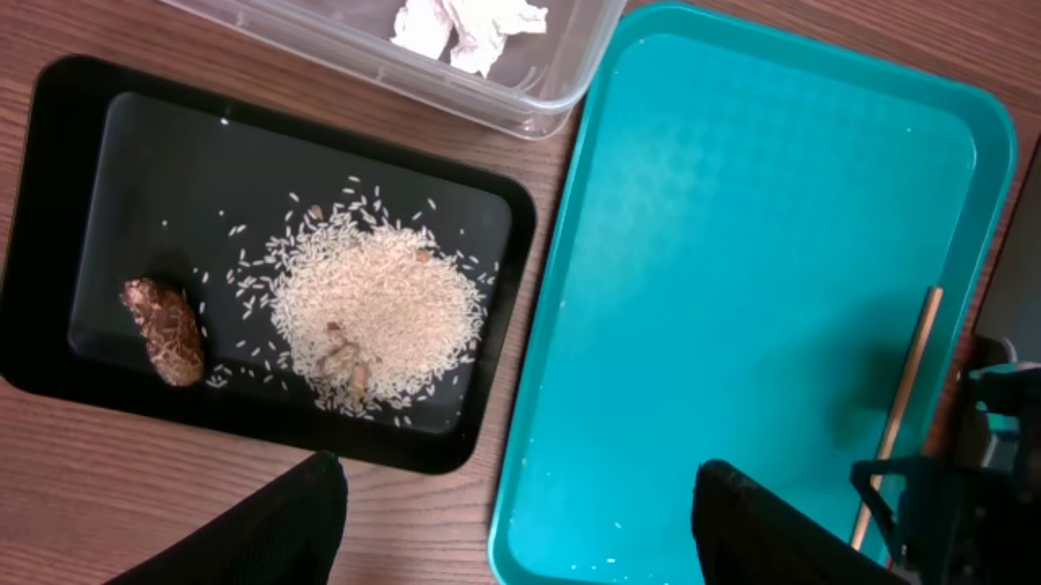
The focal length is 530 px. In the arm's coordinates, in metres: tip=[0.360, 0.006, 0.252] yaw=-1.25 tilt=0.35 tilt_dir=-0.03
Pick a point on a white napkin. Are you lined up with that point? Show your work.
White napkin: at (464, 25)
Going straight down, the gripper lands at: (471, 297)
Offset right in the picture ≈ -0.006 m
Offset up in the picture ≈ 0.157 m
Picture right, in the arm's axes = (cos(yaw), sin(yaw)) = (cos(-1.25), sin(-1.25)) = (0.315, -0.949)
Picture up, in the arm's axes = (-sin(yaw), cos(yaw)) = (0.949, 0.315)
Move = offset right × picture right + offset up × picture up = -0.006 × (0.315, -0.949) + 0.157 × (0.949, 0.315) = (0.147, 0.055) m
Target = tip + move = (0.360, 0.006) + (0.147, 0.055) = (0.507, 0.061) m
Length of the move = √(0.147² + 0.055²) = 0.157 m
Lined up (within 0.02 m)? 0.157 ≥ 0.02, so no
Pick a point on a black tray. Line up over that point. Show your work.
Black tray: at (113, 179)
Going straight down, the gripper lands at: (471, 297)
Offset right in the picture ≈ -0.214 m
Offset up in the picture ≈ 0.071 m
Picture right, in the arm's axes = (cos(yaw), sin(yaw)) = (cos(-1.25), sin(-1.25)) = (0.315, -0.949)
Picture up, in the arm's axes = (-sin(yaw), cos(yaw)) = (0.949, 0.315)
Move = offset right × picture right + offset up × picture up = -0.214 × (0.315, -0.949) + 0.071 × (0.949, 0.315) = (0.000, 0.225) m
Target = tip + move = (0.360, 0.006) + (0.000, 0.225) = (0.360, 0.231) m
Length of the move = √(0.000² + 0.225²) = 0.225 m
Lined up to begin with (within 0.02 m)? 0.225 ≥ 0.02, so no
